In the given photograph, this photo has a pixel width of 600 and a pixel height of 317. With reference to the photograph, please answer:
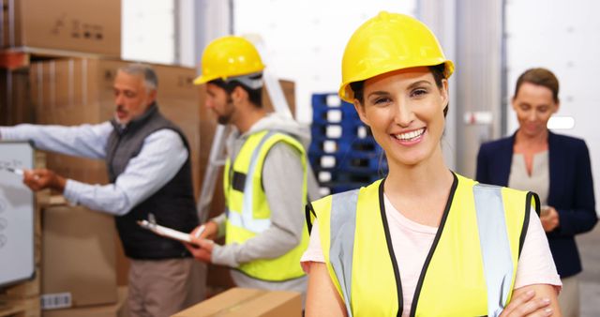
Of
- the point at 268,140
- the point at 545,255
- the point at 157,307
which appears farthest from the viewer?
the point at 157,307

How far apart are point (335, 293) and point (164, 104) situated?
3.22 meters

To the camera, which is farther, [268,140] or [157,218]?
[157,218]

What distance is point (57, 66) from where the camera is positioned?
4.07m

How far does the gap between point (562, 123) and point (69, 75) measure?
4.51 meters

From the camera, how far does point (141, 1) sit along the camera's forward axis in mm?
7922

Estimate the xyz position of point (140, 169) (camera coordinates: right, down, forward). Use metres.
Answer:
(-0.77, 0.05, 3.18)

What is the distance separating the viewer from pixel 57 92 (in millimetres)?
4113

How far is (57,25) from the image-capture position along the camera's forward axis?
13.3 feet

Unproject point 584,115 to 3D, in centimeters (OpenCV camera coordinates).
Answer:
(267, -40, 621)

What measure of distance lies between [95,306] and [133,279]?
32cm

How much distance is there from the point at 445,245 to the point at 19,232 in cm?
227

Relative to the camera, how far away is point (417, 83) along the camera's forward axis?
4.61ft

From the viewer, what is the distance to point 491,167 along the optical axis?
2920 millimetres

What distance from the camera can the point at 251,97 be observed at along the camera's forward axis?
9.71ft

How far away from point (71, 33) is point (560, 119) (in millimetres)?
4491

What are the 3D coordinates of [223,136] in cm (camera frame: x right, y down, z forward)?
(-51, -15, 442)

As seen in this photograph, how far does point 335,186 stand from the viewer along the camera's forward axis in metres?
5.41

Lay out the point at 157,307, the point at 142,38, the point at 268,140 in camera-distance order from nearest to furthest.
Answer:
the point at 268,140, the point at 157,307, the point at 142,38

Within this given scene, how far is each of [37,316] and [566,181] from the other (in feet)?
8.04

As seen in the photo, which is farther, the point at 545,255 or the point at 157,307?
the point at 157,307

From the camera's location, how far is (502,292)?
1333 mm

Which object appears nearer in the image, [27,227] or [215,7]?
[27,227]
